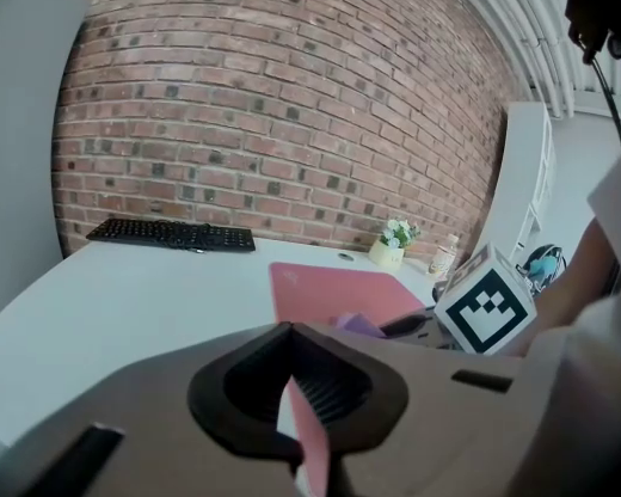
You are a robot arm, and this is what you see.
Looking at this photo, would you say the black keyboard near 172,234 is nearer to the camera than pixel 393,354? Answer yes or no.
no
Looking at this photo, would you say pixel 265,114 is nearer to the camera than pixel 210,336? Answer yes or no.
no
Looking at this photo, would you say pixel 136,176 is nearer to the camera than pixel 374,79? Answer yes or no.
yes
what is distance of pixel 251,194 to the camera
516 millimeters
